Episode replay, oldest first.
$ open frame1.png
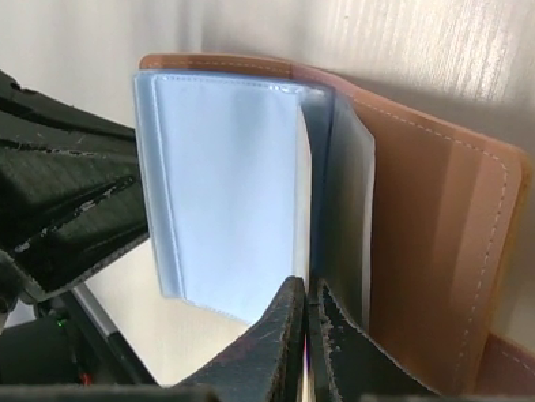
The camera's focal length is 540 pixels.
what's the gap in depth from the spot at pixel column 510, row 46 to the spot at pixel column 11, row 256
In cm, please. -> 7.8 centimeters
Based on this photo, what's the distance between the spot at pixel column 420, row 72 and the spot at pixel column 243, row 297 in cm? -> 10.5 centimeters
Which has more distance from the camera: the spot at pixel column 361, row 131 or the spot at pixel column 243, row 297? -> the spot at pixel column 243, row 297
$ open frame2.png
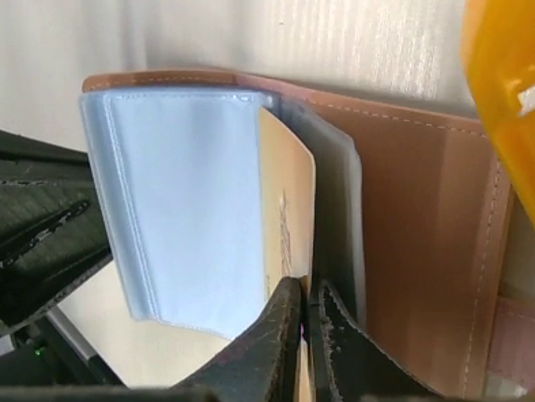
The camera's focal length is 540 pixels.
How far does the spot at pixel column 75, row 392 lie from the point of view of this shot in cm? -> 3.5 centimeters
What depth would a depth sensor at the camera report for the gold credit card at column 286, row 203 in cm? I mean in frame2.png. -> 15.0 centimeters
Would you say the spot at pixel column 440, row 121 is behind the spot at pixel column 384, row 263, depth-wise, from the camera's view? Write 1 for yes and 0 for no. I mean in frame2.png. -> 0
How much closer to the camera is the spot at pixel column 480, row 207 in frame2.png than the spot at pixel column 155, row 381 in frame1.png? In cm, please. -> 22.6 centimeters
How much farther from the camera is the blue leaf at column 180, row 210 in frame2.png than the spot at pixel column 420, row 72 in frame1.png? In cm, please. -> 5.6 centimeters
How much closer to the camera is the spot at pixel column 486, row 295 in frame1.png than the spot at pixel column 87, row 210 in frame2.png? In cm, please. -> 8.7 centimeters
